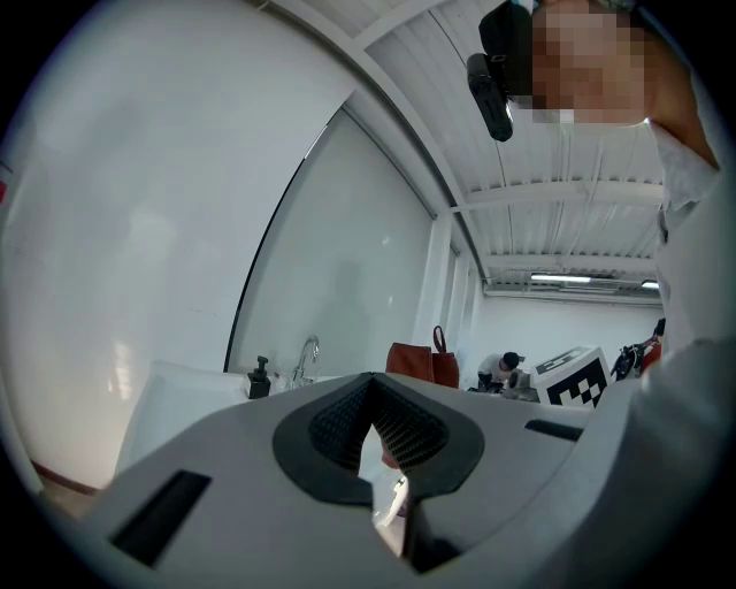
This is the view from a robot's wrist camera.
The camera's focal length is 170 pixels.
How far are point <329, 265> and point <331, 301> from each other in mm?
214 millimetres
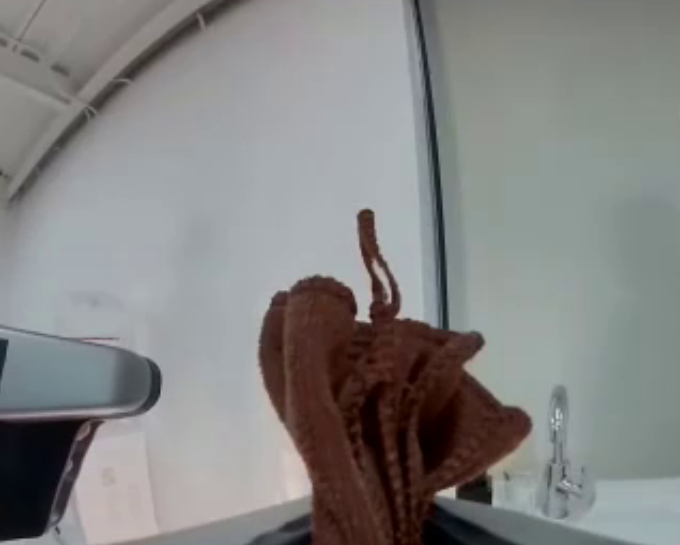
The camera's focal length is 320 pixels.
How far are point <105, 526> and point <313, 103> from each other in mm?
1522 millimetres
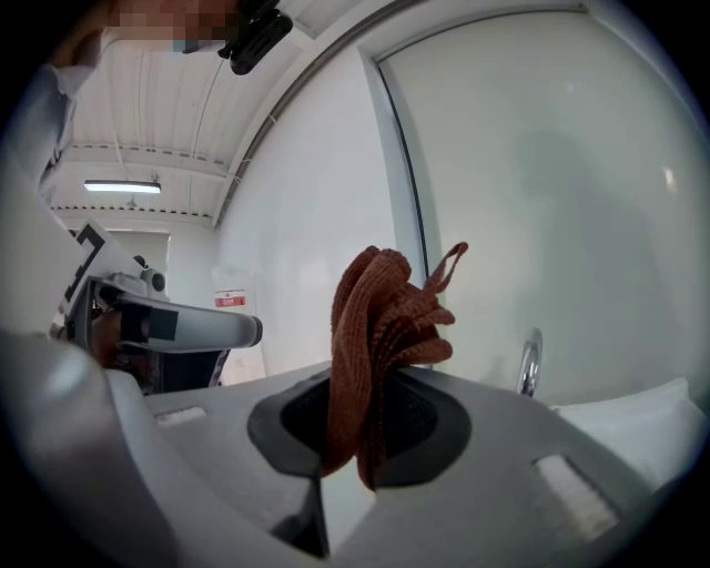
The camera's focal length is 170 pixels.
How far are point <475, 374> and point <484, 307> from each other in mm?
209 millimetres
